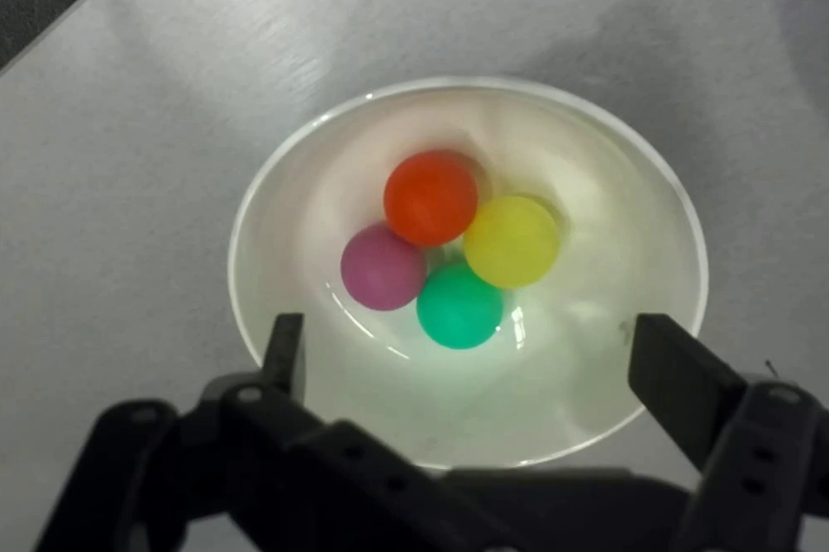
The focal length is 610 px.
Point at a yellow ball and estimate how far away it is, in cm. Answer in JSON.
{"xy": [510, 243], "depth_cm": 25.5}
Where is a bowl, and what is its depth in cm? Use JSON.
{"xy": [545, 396], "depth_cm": 27.9}
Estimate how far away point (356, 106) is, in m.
0.203
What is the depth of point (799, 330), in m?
0.297
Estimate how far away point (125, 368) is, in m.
0.396
